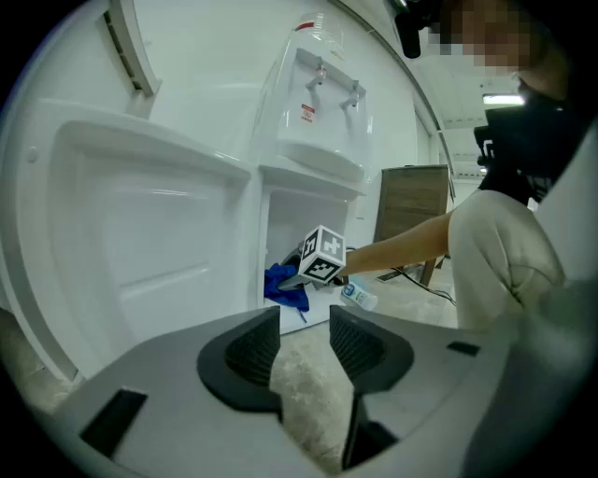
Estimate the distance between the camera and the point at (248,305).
The depth is 30.2cm.
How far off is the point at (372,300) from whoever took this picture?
Estimated at 45.1cm.
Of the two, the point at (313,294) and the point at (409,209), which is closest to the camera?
The point at (313,294) is closest.
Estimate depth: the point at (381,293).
Roughly 60.3cm from the viewpoint.
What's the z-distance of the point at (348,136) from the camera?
Somewhere near 33.0cm.
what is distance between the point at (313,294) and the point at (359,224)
They're about 62.3cm apart.
